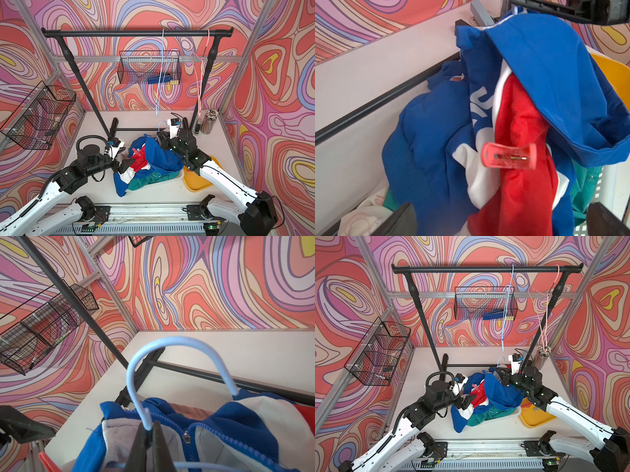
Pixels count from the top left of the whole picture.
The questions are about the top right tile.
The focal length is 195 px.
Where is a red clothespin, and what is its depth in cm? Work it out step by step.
Pixel: (508, 155)
Edges: (480, 155), (537, 156)
Span in pixels = sqrt((537 - 480)^2 + (156 - 155)^2) = 57 px
Real span: about 3.9 cm
Depth = focal length * real span / span in pixels = 195 * 3.9 / 57 = 13.3 cm
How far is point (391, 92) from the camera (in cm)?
41.2
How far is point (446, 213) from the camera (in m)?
0.193
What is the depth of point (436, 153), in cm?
20.1
